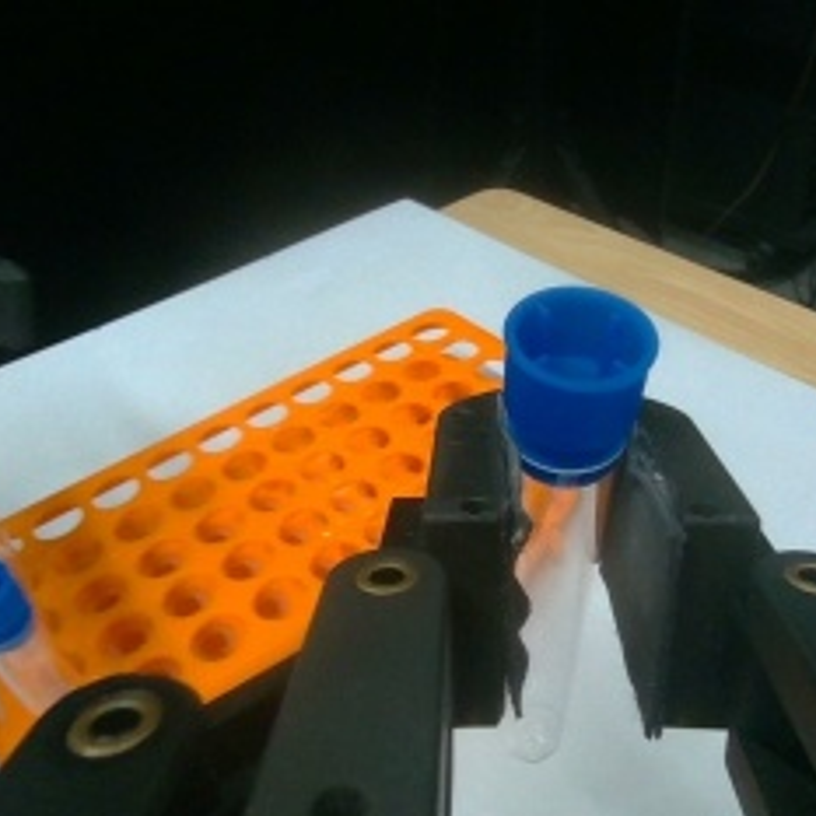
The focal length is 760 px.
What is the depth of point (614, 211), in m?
1.682
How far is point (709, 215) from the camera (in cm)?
156.1
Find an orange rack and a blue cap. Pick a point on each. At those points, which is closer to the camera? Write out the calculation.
Orange rack: pixel (176, 555), depth ≈ 27.4 cm
Blue cap: pixel (579, 334), depth ≈ 7.4 cm
Comparison: 7.4 < 27.4
Closer: blue cap
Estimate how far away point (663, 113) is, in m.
1.496
